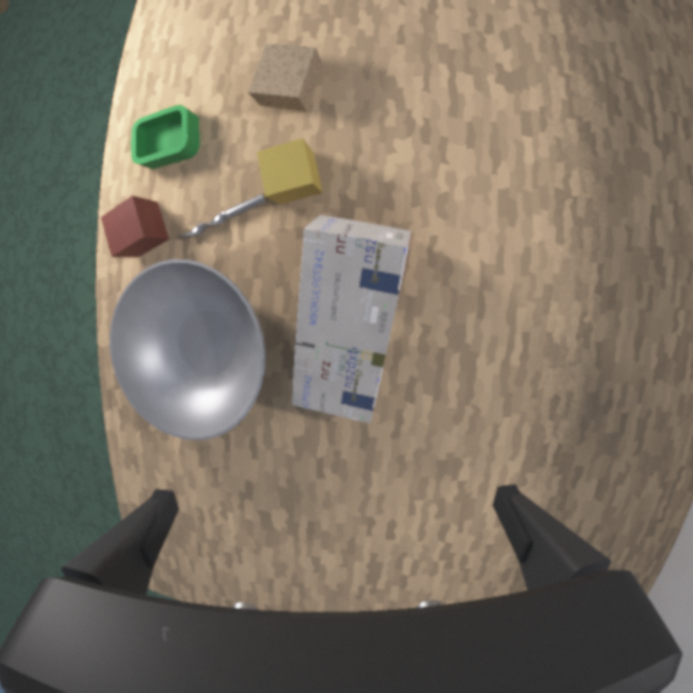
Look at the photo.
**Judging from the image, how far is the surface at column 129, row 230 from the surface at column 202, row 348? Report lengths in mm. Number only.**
159

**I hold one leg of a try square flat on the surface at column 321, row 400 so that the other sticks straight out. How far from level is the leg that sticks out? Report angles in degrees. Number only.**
69

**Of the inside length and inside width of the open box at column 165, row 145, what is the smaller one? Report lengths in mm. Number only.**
48

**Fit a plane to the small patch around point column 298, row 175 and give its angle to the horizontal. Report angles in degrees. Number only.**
0

